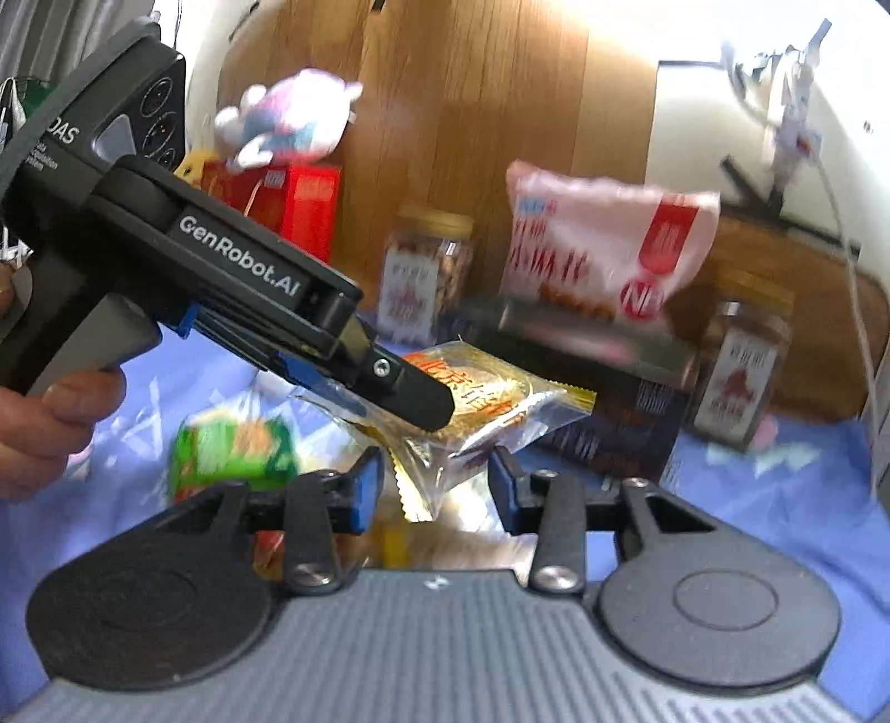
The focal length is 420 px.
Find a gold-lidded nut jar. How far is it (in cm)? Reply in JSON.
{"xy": [428, 257], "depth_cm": 44.3}
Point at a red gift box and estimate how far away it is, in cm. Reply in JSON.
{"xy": [292, 199], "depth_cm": 46.6}
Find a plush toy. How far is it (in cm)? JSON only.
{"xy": [298, 119], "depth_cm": 42.8}
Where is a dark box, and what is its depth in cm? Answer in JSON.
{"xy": [641, 375], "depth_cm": 24.4}
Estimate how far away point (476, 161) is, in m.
0.475
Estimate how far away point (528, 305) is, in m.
0.396
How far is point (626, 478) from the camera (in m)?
0.262
